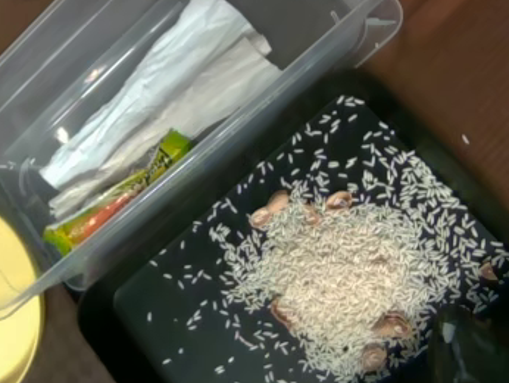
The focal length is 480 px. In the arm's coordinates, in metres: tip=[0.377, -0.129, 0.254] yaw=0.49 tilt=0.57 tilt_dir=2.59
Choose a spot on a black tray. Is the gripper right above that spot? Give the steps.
Black tray: at (131, 342)
Where the gripper would land: (302, 240)
Error right in the picture ~ -0.131 m
Error up in the picture ~ -0.084 m
Picture right, in the arm's axes = (cos(yaw), sin(yaw)) = (cos(0.49), sin(0.49)) = (0.882, 0.471)
Picture up, in the arm's axes = (-sin(yaw), cos(yaw)) = (-0.471, 0.882)
Move = error right * picture right + error up * picture up = -0.131 * (0.882, 0.471) + (-0.084) * (-0.471, 0.882) = (-0.076, -0.136) m
Target = tip + move = (0.377, -0.129) + (-0.076, -0.136) = (0.301, -0.265) m
Distance to move = sqrt((-0.076)**2 + (-0.136)**2) = 0.156 m
Lined up (within 0.02 m)? 0.156 >= 0.02, so no
